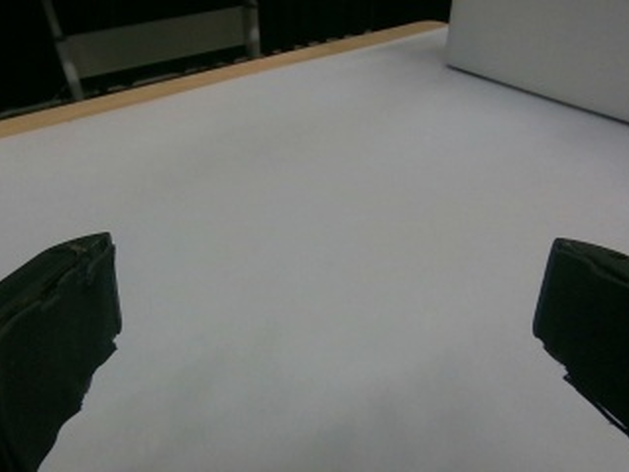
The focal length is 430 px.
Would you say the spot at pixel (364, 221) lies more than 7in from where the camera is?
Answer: Yes.
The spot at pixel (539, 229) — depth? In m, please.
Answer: Around 0.264m.
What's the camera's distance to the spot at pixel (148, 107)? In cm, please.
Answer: Around 39.7cm.
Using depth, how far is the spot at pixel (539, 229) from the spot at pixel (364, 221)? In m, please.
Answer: Around 0.104m.
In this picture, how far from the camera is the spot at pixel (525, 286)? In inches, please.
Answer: Around 8.9in.
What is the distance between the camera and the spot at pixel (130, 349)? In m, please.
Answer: Around 0.189m.
